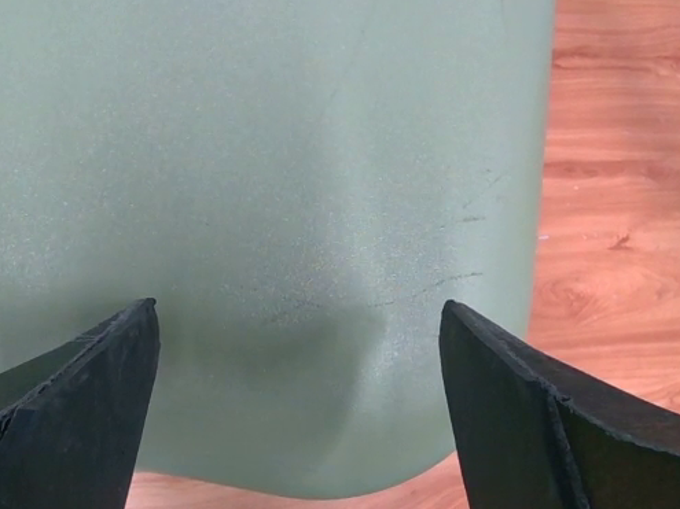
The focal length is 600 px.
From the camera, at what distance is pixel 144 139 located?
0.547 ft

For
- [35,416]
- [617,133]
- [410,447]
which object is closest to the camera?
[35,416]

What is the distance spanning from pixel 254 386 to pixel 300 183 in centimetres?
6.1

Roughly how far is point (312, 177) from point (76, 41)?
0.257ft

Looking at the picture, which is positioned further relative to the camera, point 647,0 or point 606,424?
point 647,0

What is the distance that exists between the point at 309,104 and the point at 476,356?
0.10 m

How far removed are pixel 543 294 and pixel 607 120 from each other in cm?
16.4

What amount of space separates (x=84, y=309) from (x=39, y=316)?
12 mm

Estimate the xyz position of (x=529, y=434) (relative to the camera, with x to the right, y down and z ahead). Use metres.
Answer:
(0.029, 0.028, 0.095)

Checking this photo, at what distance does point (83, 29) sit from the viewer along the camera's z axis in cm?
16.4

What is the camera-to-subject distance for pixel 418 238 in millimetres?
187

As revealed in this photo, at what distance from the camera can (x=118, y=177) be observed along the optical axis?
164 millimetres

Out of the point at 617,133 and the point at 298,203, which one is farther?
the point at 617,133

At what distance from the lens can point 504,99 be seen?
202 mm

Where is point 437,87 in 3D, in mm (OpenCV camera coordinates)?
(31, -54, 193)

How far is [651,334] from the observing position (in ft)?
1.63

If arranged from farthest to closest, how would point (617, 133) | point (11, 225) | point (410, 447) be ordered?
point (617, 133) → point (410, 447) → point (11, 225)

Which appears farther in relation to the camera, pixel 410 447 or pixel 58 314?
pixel 410 447

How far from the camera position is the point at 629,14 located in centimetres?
52.9

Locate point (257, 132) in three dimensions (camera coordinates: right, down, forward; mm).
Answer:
(-25, -36, 175)

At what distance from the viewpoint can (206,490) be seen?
14.57 inches

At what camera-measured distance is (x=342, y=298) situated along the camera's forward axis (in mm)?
179

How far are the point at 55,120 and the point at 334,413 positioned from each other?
4.60 inches
